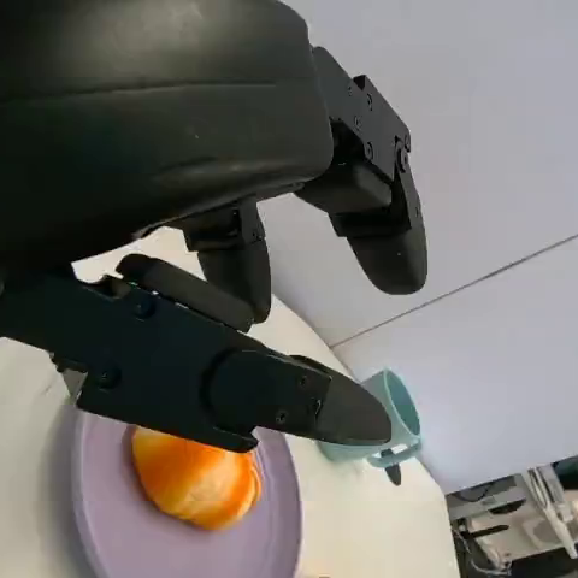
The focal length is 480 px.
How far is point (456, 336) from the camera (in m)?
0.63
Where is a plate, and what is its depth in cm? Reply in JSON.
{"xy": [105, 529], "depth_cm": 24.5}
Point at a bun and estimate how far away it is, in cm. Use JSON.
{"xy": [194, 475], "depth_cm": 27.6}
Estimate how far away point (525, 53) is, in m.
0.44
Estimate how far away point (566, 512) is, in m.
1.59
